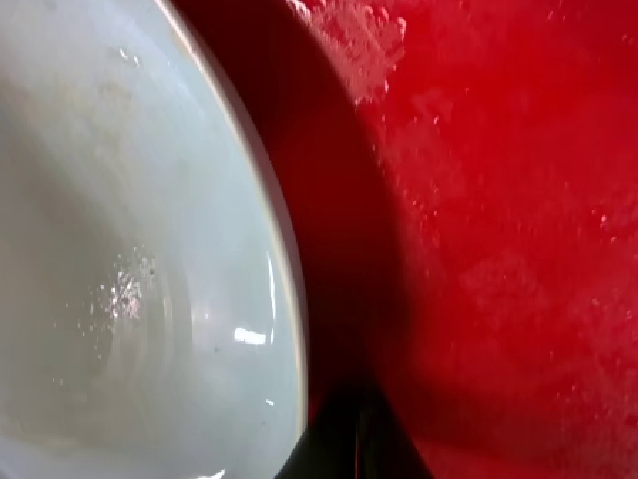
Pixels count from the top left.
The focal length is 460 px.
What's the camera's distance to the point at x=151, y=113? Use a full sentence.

Looking through the camera, the point at x=151, y=113 is about 9.3 centimeters away.

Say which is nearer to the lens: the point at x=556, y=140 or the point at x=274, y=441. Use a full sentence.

From the camera's viewpoint, the closer of the point at x=556, y=140 and the point at x=274, y=441 is the point at x=556, y=140.

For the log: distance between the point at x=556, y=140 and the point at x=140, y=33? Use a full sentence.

The straight-line distance between the point at x=556, y=140 and the point at x=140, y=33 is 7.7 centimeters.

